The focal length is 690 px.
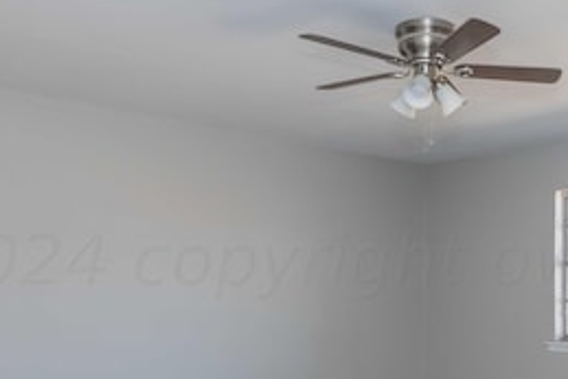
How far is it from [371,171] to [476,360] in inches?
71.6

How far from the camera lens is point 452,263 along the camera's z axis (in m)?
5.81

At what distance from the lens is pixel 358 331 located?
5.64 m

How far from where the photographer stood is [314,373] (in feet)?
17.7

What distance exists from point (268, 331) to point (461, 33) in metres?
3.28

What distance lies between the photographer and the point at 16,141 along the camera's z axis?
4430 mm

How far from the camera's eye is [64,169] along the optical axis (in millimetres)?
4556

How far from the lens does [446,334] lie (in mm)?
5792

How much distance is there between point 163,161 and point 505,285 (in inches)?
107

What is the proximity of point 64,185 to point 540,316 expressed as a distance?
134 inches

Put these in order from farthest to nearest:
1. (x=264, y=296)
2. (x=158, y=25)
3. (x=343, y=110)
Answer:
(x=264, y=296)
(x=343, y=110)
(x=158, y=25)

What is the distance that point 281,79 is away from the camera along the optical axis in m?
3.87

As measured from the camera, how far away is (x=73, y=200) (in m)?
4.57

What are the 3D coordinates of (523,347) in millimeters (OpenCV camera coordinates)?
(1862, 1231, 5094)

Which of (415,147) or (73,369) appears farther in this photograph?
(415,147)

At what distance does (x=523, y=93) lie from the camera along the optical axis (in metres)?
3.81

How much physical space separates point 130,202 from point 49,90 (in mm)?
799

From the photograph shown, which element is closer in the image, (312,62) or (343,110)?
(312,62)

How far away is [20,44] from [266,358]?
268 cm

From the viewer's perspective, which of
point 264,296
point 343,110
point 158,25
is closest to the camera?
point 158,25

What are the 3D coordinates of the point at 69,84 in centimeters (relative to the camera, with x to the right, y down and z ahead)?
(-114, -56, 425)

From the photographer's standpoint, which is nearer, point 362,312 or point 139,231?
point 139,231

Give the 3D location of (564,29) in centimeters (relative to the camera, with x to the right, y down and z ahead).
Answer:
(119, -68, 285)
